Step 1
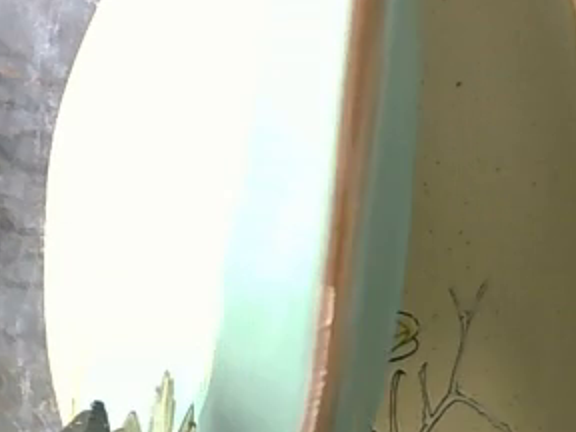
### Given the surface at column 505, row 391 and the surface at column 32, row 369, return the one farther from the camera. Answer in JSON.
{"result": "surface at column 32, row 369"}

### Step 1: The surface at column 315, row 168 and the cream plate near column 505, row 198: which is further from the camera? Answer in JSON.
{"result": "cream plate near column 505, row 198"}

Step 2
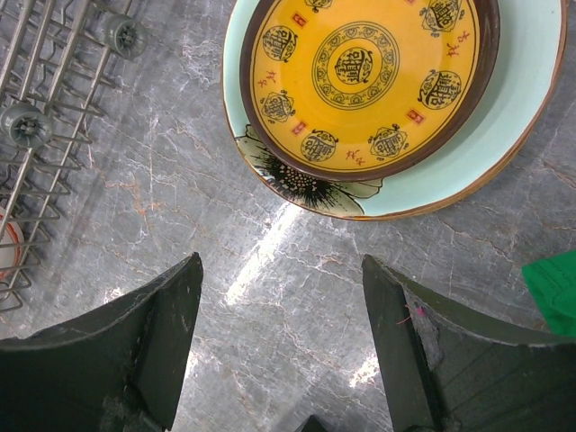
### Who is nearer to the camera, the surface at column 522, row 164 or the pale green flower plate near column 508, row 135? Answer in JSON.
{"result": "pale green flower plate near column 508, row 135"}

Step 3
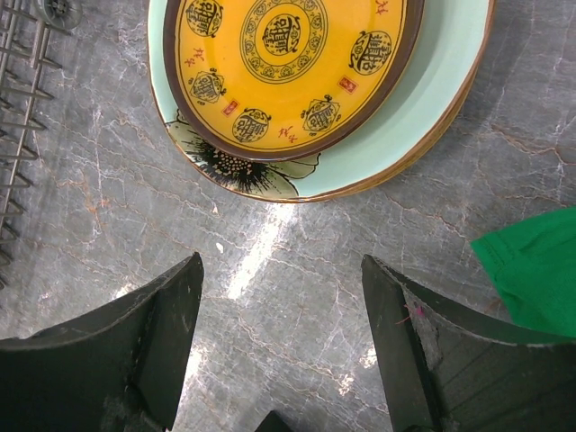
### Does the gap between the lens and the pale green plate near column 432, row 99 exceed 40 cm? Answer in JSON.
{"result": false}

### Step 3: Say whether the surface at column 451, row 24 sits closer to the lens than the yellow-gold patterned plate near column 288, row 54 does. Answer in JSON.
{"result": true}

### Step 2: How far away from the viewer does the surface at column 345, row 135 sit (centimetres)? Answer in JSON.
{"result_cm": 22.2}

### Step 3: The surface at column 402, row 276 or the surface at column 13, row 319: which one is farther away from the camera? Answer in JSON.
{"result": "surface at column 13, row 319"}

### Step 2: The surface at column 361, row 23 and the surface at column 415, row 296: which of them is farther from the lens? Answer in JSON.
{"result": "surface at column 361, row 23"}

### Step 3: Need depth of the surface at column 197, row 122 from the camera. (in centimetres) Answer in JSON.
{"result_cm": 21.1}

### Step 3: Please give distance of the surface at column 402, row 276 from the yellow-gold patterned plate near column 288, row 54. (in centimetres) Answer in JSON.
{"result_cm": 14.4}

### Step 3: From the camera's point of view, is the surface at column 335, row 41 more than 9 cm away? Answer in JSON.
{"result": true}

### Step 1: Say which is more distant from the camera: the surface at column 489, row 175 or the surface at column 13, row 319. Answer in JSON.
{"result": "surface at column 13, row 319"}

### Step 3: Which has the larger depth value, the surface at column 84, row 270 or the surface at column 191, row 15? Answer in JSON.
{"result": "surface at column 84, row 270"}

